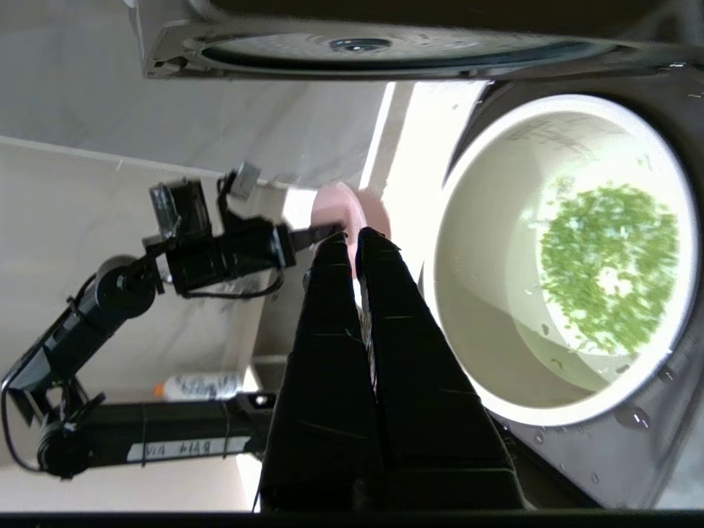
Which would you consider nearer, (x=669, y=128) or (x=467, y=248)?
(x=669, y=128)

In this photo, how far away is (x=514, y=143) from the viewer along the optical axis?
39.3cm

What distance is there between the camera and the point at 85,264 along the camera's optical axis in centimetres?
130.1

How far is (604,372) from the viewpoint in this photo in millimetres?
384

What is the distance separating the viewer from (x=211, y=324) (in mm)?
1543

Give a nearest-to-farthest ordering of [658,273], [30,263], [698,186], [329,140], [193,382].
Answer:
[698,186]
[658,273]
[329,140]
[30,263]
[193,382]

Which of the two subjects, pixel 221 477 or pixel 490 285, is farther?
pixel 221 477

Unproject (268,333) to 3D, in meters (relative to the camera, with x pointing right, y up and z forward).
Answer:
(-0.277, -0.231, 1.575)

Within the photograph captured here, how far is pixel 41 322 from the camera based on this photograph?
52.59 inches

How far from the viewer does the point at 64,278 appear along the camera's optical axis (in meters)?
1.309

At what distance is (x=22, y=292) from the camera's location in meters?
1.280

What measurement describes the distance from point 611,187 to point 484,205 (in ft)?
0.333

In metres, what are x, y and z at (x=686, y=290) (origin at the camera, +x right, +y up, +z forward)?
(0.176, -0.014, 0.260)

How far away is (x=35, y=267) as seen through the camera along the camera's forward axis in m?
1.264

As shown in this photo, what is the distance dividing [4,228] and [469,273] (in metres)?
1.259

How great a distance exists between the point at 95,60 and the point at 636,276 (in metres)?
0.693

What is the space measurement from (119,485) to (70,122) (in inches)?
38.30

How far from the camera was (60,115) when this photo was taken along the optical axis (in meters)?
0.644

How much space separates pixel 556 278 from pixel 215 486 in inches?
46.53

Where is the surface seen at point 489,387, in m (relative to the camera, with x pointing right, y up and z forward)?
(0.108, -0.097, 0.380)

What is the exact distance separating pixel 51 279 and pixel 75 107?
2.753 ft

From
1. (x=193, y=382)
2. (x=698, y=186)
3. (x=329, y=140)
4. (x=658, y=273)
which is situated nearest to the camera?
(x=698, y=186)

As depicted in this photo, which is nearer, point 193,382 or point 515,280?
point 515,280
